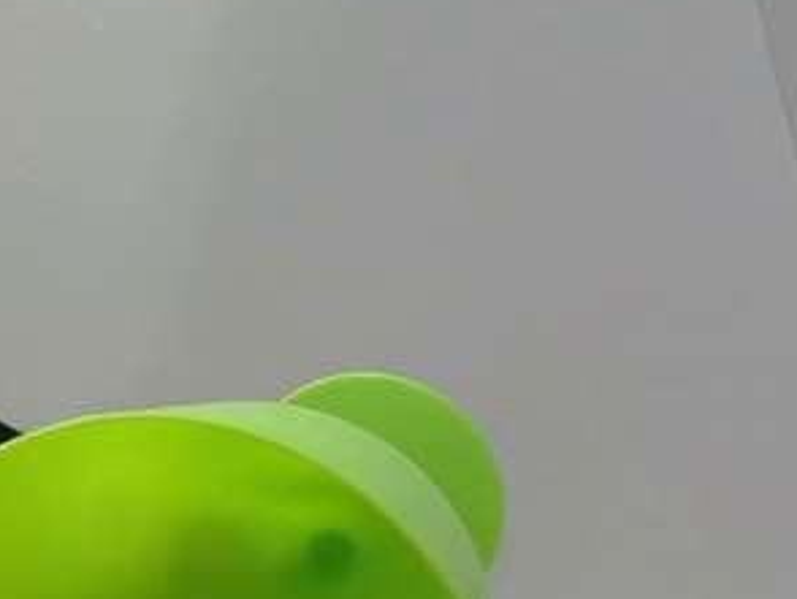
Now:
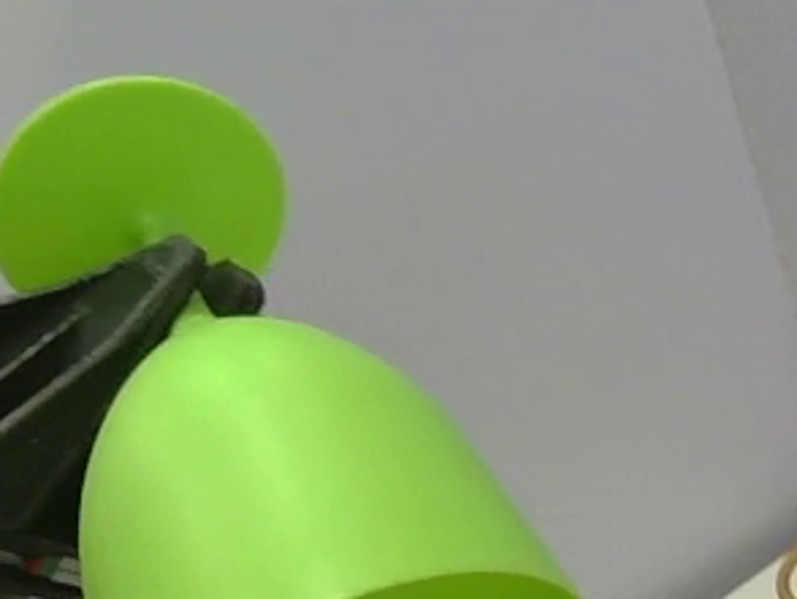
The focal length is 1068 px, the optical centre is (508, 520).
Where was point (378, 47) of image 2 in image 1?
[493, 257]
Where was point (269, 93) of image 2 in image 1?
[385, 294]
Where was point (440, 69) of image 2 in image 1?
[550, 280]
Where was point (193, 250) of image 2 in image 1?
moved
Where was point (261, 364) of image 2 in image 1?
moved
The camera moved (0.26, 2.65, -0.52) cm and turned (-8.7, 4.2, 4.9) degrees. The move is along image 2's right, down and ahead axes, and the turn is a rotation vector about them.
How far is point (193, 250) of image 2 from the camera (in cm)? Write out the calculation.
Same point in image 1: it moved, so can't triangulate
Depth ≈ 24.0 cm
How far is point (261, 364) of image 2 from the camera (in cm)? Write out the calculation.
Same point in image 1: it moved, so can't triangulate
Depth ≈ 20.3 cm
